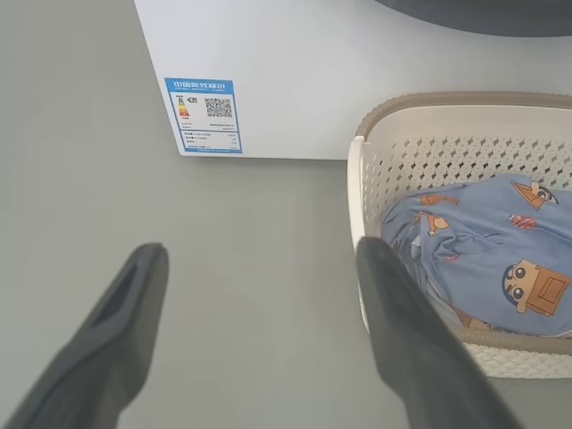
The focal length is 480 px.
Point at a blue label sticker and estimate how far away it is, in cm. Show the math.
Position in the image: (201, 98)
Opposite edges: (175, 119), (236, 111)
Size in pixels = √((236 - 175)² + (119 - 111)²) = 62 px
Actual size ≈ 6.6 cm
Distance from the camera = focal length × actual size / size in pixels = 480 × 6.6 / 62 = 51.1 cm
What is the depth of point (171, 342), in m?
0.438
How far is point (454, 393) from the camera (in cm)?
6.7
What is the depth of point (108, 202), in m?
0.530
